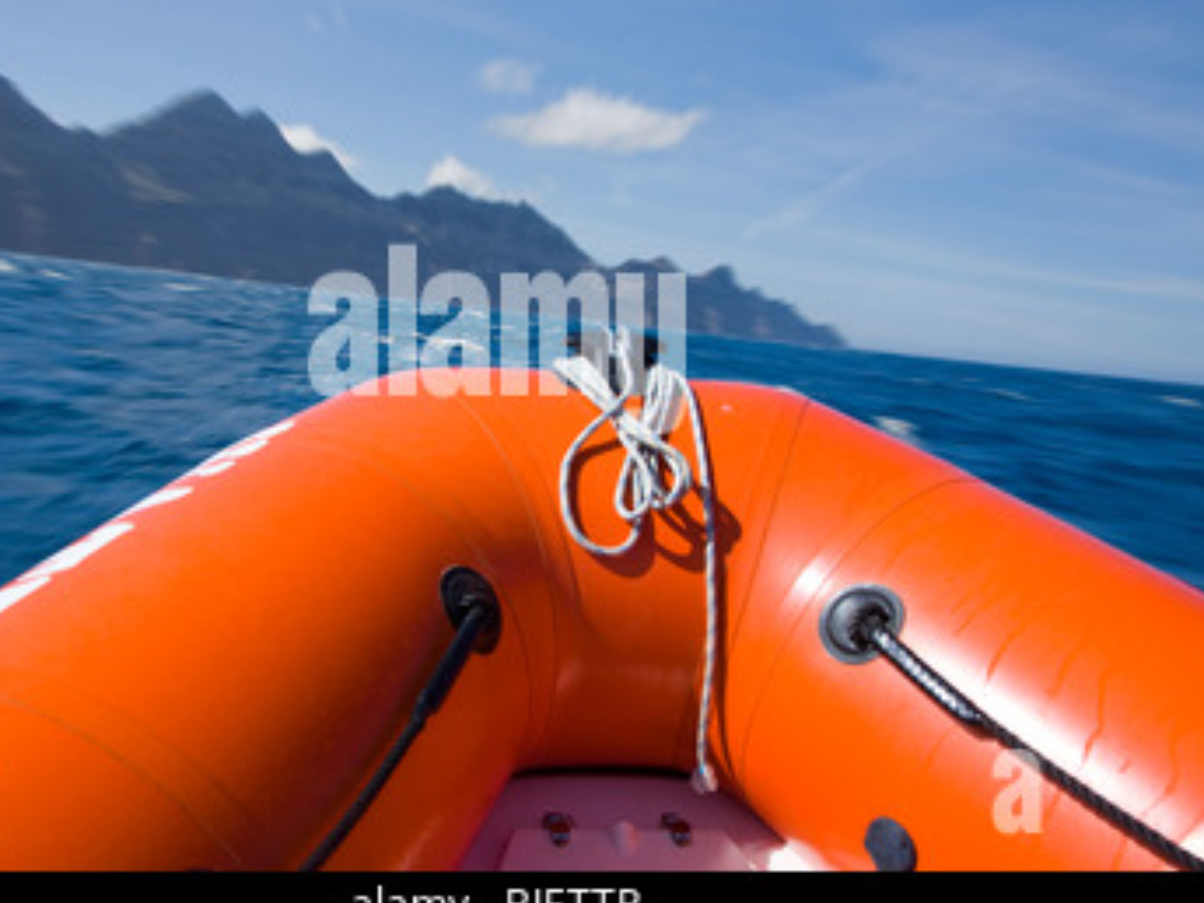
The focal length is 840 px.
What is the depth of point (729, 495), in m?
0.828
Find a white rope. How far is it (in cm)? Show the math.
Location: (652, 488)
Endpoints: (610, 330), (715, 789)
Apparent span = sqrt((715 - 610)**2 + (789 - 330)**2) = 471 px
Physical span ~ 46.1 cm
Distance = focal length * physical span / apparent span = 840 * 46.1 / 471 = 82.2 cm
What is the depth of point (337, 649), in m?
0.639
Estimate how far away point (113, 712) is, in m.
0.547
